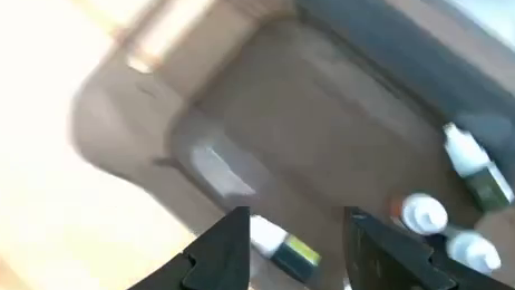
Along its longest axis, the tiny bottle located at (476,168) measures five centimetres.
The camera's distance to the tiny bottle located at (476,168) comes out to nineteen centimetres.
